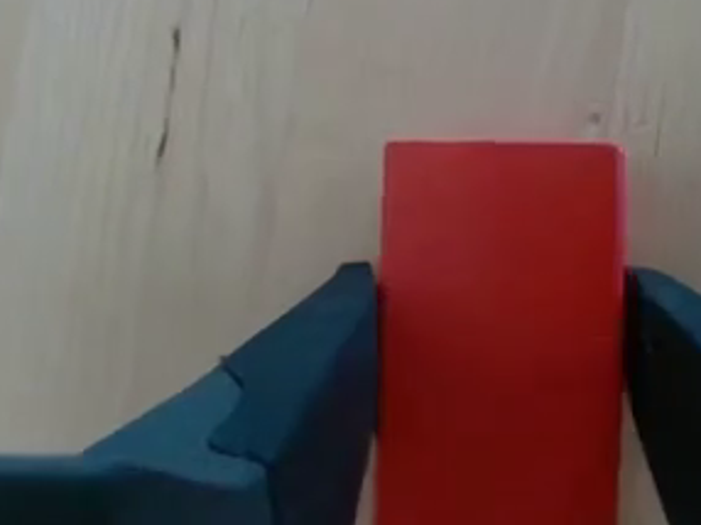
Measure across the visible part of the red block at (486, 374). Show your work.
True span ≈ 2.9 cm
Edge pixels: (381, 372), (623, 378)
Apparent span = sqrt((623 - 381)^2 + (378 - 372)^2) = 242 px
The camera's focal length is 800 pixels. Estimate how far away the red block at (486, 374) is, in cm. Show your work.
Distance from the camera = focal length * true span / apparent span = 800 * 2.9 / 242 = 9.6 cm
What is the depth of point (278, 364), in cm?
7.6
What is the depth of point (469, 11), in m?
0.11
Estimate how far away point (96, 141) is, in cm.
11.7
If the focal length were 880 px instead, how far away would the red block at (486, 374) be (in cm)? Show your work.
Distance from the camera = focal length * true span / apparent span = 880 * 2.9 / 242 = 10.5 cm
